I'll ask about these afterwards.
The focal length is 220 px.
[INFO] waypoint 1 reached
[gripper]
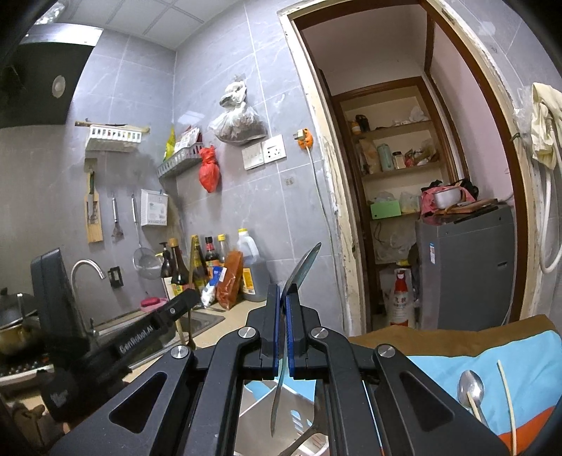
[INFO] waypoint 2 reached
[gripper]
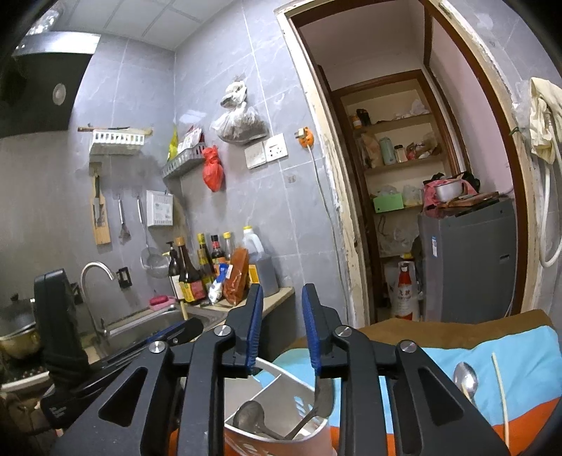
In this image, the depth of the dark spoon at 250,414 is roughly 11.9 cm.
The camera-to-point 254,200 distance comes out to 81.4 cm.
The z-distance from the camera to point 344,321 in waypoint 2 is 70.3 cm.
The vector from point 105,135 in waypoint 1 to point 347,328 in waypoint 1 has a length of 116.8 cm.
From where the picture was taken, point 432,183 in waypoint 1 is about 145.9 cm away.
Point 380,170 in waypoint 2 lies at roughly 171.7 cm from the camera.
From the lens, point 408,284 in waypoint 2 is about 136.0 cm away.
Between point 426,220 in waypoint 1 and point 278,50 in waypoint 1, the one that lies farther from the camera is point 426,220 in waypoint 1.
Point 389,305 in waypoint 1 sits 147.2 cm from the camera.
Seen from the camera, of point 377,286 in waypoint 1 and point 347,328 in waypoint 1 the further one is point 377,286 in waypoint 1.
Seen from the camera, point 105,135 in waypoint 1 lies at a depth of 57.0 cm.
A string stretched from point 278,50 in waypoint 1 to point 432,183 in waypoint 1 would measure 157.3 cm.
